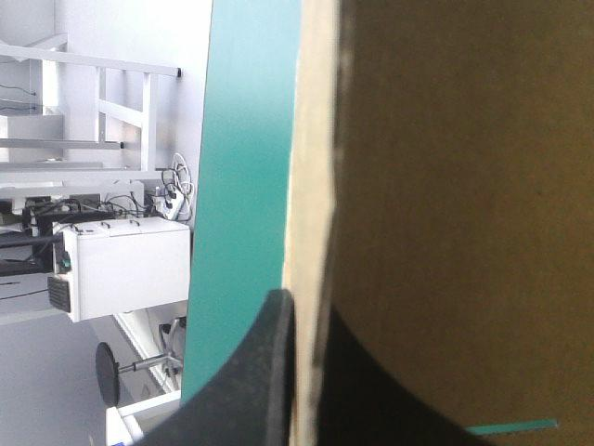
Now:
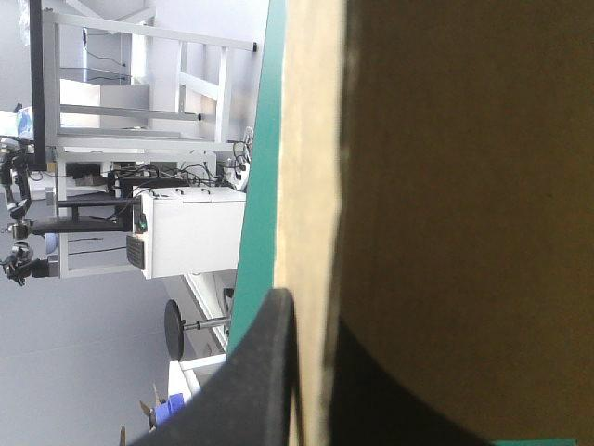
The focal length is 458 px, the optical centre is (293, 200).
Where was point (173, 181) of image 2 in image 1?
[97, 214]
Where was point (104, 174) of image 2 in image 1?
[16, 211]
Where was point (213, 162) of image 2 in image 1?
[140, 191]
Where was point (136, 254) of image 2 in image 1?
[60, 296]
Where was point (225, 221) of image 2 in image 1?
[158, 252]
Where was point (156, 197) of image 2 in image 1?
[80, 233]
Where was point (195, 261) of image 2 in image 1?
[128, 298]
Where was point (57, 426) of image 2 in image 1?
out of view
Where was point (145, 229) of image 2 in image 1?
[69, 269]
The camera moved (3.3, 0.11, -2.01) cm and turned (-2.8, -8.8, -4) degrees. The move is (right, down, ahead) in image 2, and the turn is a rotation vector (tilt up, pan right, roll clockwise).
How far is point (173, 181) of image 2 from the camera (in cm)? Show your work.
Same point in image 1: (97, 214)
Lens distortion: small
Corrected for the turn = (97, 214) rotated by (2.8, 8.8, 4) degrees = (176, 181)
Shift in x = 176 - 173 = 3 px, too small to triangulate
Depth by eye ~ 279.6 cm
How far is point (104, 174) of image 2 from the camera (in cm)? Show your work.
Same point in image 1: (16, 211)
Lens distortion: small
Corrected for the turn = (16, 211) rotated by (2.8, 8.8, 4) degrees = (105, 173)
Shift in x = 105 - 104 = 1 px, too small to triangulate
Depth by eye ~ 274.5 cm
